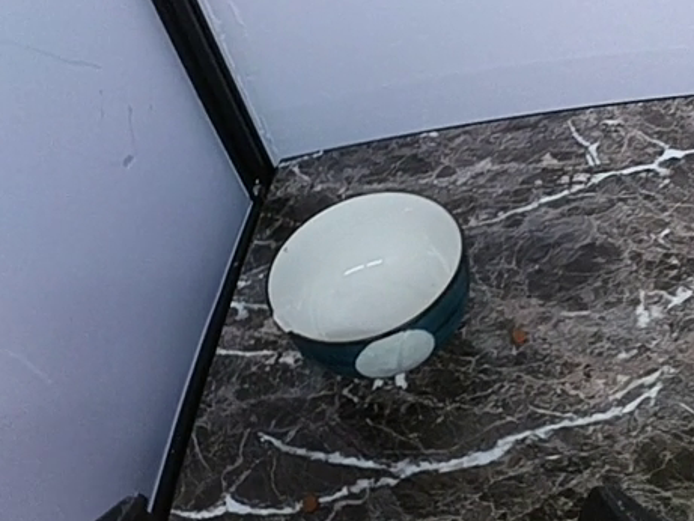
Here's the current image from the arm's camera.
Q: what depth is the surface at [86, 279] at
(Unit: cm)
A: Its depth is about 30.9cm.
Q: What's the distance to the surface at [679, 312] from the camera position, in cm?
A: Its depth is about 25.8cm.
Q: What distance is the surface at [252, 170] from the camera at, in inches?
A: Looks like 20.9in.
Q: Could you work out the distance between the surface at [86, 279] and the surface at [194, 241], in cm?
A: It comes to 13.4cm.
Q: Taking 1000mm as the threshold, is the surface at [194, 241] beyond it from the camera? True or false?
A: False
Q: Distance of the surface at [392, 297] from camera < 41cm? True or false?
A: True
